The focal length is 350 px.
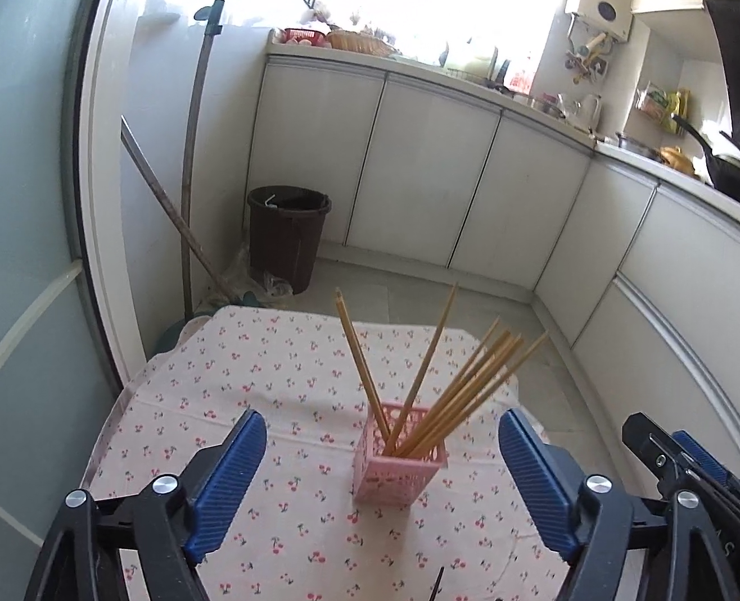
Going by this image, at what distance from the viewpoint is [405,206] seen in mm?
1187

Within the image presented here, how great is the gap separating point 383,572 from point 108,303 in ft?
1.425

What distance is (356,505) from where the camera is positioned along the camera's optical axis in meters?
0.330

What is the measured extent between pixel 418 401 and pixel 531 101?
1261 mm

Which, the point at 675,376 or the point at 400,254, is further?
the point at 400,254

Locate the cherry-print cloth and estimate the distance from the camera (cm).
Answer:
[216,385], 42.3 cm

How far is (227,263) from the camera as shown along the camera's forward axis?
1087mm

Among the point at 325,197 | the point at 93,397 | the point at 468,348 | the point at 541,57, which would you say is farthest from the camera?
the point at 541,57

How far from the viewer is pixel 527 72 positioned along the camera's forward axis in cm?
131.3

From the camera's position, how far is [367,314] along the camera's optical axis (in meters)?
1.100

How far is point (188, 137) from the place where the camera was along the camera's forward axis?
49.8cm

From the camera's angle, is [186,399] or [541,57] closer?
[186,399]

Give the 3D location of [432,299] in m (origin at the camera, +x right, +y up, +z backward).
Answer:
(0.232, 0.006, -1.272)

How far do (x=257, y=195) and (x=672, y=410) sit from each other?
1.304m

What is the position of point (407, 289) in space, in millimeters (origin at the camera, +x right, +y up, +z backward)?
(141, 42, -1292)

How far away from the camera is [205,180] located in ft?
2.625

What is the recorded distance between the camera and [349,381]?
0.478 m

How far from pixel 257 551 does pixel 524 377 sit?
959mm
